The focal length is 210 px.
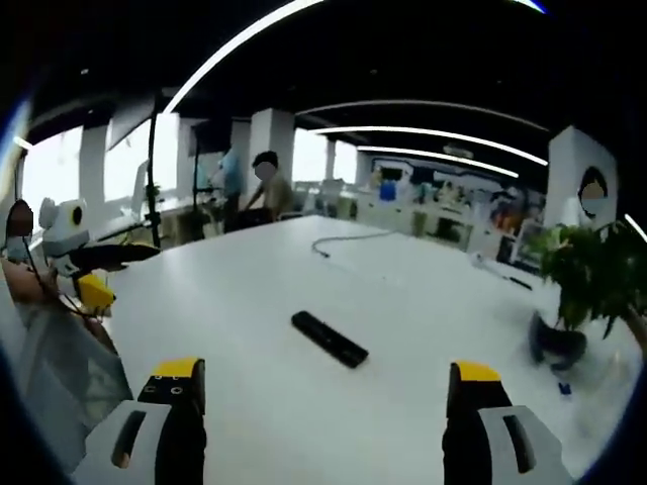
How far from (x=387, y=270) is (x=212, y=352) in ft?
1.646

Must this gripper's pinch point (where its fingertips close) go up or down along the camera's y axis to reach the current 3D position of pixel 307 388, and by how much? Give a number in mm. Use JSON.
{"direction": "down", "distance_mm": 114}

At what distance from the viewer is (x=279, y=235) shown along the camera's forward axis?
0.846 metres

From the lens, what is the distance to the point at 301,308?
16.15 inches

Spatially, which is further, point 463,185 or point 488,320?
point 463,185

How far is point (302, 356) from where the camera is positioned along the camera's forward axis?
0.295 metres

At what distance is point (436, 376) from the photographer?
254 mm

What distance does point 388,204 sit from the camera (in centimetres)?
251.2

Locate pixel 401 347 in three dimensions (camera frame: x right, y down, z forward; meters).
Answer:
(0.130, 0.149, 0.319)

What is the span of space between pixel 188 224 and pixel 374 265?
80.28 inches

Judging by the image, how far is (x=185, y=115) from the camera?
2.484 m

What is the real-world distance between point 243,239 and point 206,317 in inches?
18.90

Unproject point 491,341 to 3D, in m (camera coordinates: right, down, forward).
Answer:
(0.339, 0.168, 0.309)

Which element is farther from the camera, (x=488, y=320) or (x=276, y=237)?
(x=276, y=237)

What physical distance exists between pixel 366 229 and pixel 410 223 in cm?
164.9

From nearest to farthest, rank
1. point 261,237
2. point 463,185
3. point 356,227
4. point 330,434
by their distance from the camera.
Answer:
1. point 330,434
2. point 261,237
3. point 356,227
4. point 463,185

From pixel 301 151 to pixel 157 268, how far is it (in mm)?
4056

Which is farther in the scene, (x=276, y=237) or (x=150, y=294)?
(x=276, y=237)

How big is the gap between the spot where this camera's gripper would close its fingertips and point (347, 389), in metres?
0.165

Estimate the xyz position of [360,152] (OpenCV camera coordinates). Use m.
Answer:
(0.889, -2.616, 4.746)

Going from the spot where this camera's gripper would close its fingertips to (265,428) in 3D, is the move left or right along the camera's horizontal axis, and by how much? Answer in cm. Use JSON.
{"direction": "left", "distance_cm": 7.7}

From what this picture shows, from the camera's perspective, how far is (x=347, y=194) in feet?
8.969

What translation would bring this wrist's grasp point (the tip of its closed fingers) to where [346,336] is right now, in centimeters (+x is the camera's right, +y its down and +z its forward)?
(2.6, 7.7, 21.3)

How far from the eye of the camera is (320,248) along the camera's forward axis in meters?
0.749

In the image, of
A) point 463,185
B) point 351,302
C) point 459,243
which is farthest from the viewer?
point 463,185

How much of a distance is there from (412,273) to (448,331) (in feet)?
0.881

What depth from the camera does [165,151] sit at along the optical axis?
8.091 ft
